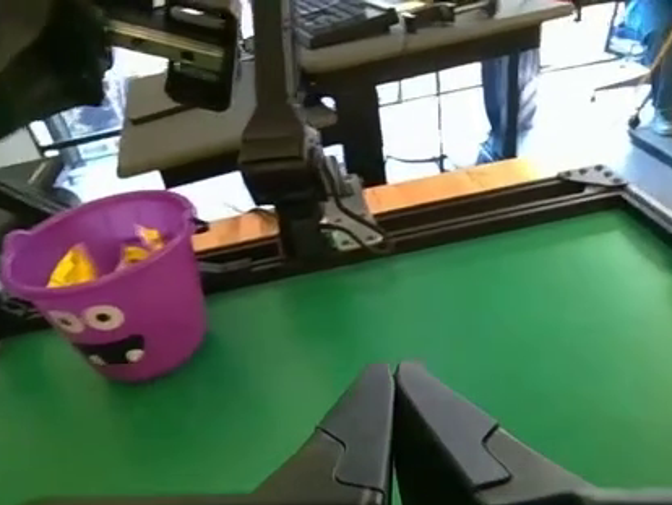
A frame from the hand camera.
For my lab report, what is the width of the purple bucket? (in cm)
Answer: 13.2 cm
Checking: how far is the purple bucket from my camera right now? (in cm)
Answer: 42.1 cm
